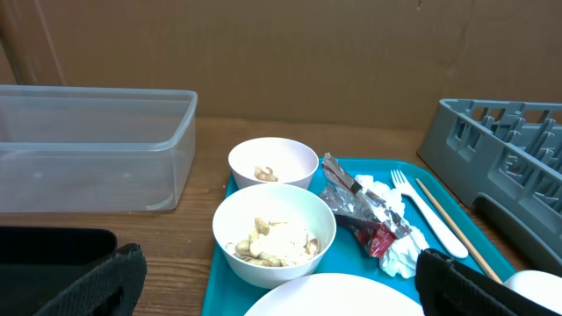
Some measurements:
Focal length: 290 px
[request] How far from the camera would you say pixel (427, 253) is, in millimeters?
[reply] 90 mm
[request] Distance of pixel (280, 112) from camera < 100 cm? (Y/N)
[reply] Y
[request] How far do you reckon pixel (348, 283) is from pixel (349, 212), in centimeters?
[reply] 7.3 cm
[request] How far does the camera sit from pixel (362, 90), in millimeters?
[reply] 584 mm
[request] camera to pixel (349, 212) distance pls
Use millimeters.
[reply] 299 mm
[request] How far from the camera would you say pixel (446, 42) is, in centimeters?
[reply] 53.8 cm
